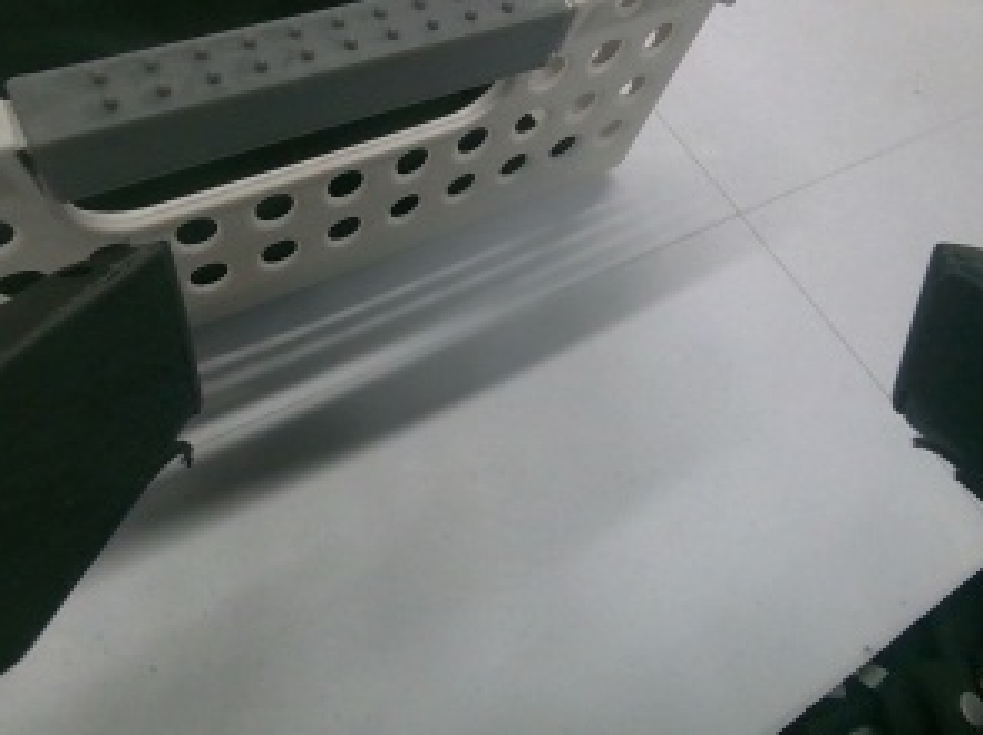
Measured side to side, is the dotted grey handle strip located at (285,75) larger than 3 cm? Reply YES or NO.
NO
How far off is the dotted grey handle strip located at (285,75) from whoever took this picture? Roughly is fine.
About 0.10 m.
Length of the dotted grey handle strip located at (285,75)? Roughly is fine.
It's about 0.08 m long.
